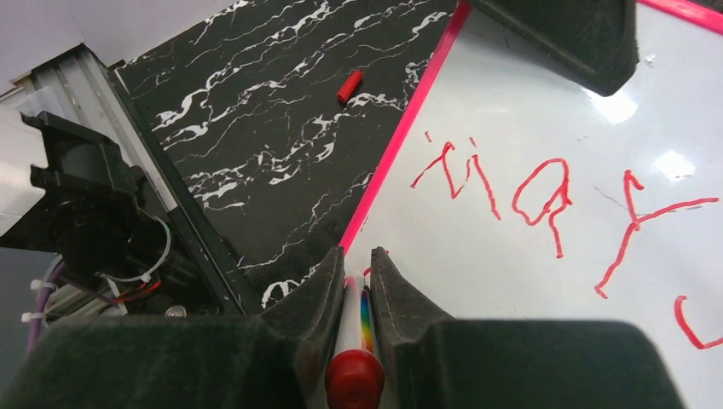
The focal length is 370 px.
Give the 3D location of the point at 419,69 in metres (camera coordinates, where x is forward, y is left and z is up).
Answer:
(0.420, -0.066, 0.158)

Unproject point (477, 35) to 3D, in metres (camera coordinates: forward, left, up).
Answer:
(0.154, -0.048, 0.073)

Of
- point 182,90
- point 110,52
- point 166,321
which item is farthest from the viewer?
point 110,52

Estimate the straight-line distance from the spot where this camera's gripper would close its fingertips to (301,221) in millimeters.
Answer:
209

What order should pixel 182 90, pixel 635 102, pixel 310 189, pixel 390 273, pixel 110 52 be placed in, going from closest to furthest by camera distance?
pixel 390 273, pixel 635 102, pixel 310 189, pixel 182 90, pixel 110 52

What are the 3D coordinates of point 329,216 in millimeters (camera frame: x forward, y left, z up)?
(352, 31, -7)

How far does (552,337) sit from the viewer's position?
0.109 ft

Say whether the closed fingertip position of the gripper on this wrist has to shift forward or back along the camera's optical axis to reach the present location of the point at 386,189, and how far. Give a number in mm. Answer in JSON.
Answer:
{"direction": "forward", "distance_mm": 25}

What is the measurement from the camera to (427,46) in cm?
43.4

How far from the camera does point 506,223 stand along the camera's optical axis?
16.3cm

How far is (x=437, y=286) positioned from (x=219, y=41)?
0.443 meters

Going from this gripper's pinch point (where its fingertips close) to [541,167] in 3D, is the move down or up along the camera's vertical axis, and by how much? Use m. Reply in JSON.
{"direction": "up", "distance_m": 0.035}

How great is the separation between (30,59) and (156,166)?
0.242 meters

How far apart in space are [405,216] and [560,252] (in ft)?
0.227

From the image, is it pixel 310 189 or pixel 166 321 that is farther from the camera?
pixel 310 189

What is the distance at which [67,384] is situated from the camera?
3.0cm

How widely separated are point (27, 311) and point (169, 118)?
0.232 m

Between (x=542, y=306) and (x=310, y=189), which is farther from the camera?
(x=310, y=189)

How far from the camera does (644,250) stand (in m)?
0.151

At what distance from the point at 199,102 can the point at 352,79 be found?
0.593ft

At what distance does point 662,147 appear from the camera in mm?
144

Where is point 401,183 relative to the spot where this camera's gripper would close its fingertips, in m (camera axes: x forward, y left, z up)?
(0.023, -0.026, 0.029)

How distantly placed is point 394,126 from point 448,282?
0.810ft

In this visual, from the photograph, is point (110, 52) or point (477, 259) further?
point (110, 52)

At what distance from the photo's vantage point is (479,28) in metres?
0.153

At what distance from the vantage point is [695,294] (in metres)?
0.149

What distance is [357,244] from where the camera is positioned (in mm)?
183
